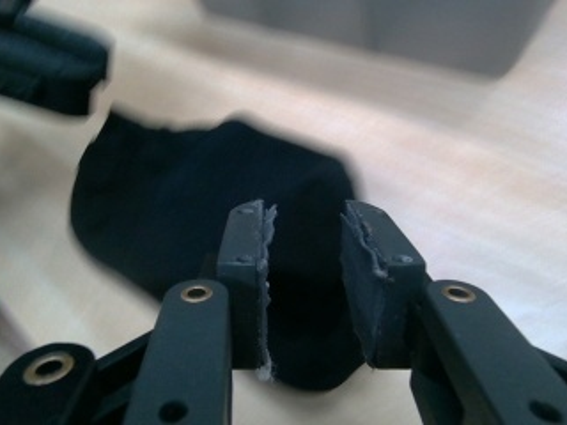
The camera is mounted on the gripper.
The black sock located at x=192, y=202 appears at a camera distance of 18.2 centimeters.
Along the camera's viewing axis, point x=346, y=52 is 22.7 centimeters out.
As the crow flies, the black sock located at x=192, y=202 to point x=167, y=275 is 3.6 centimeters.
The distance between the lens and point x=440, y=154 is 17.9 centimeters.
